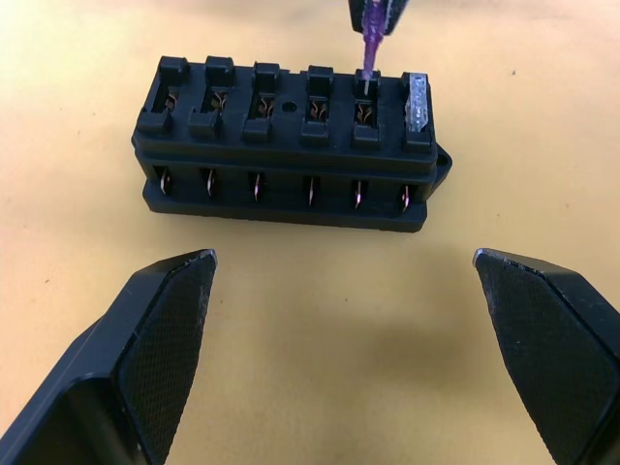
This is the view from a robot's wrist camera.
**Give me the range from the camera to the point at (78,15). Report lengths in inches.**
~6.9 inches.

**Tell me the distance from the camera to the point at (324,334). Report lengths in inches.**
~4.3 inches.

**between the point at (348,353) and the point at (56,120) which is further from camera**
The point at (56,120).

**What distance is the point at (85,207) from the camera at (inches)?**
~5.0 inches.

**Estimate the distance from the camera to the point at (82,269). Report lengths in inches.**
~4.6 inches.

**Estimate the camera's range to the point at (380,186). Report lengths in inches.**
~4.5 inches.

